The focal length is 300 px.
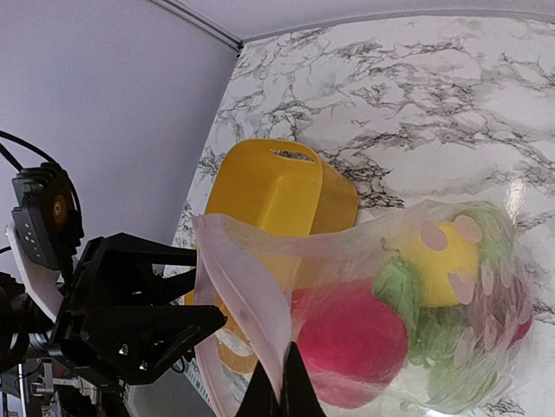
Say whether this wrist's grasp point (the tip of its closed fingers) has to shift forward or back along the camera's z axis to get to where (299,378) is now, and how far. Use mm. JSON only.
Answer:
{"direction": "back", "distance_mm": 23}

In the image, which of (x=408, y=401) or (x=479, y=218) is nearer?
(x=408, y=401)

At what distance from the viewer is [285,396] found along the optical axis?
0.064 metres

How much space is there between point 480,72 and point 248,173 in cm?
39.0

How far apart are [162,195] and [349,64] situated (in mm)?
580

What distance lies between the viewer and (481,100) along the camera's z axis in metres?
0.306

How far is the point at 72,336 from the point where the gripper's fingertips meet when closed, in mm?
128

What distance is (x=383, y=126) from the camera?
40.8cm

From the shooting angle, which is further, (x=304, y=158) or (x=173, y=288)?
(x=304, y=158)

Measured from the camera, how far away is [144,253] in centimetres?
18.5

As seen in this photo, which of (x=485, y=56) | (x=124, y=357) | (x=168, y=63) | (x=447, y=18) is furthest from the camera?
(x=168, y=63)

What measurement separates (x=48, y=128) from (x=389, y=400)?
0.814 m

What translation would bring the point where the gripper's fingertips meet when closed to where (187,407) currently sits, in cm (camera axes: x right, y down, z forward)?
(-20.2, 43.6, 50.2)

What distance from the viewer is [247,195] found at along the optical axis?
506 mm

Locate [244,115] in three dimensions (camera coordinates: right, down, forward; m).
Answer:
(-0.060, -0.206, 0.661)

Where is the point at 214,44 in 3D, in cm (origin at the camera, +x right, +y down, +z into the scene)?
(-16.2, -46.7, 77.5)

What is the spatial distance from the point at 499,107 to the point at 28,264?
0.489 m

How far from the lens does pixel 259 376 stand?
0.072 meters

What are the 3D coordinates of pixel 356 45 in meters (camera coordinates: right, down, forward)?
(0.155, -0.287, 0.470)

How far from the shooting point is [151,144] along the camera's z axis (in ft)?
2.412

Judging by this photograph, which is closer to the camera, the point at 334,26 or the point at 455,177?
the point at 455,177

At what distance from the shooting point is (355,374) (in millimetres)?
158

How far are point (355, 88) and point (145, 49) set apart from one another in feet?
1.790

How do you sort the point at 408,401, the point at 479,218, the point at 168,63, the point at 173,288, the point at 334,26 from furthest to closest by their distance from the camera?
the point at 168,63 > the point at 334,26 > the point at 479,218 > the point at 408,401 > the point at 173,288

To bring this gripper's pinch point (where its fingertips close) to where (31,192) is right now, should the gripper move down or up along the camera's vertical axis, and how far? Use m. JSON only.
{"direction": "up", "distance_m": 0.058}

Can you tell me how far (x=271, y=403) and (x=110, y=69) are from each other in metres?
0.778

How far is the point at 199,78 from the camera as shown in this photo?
775mm
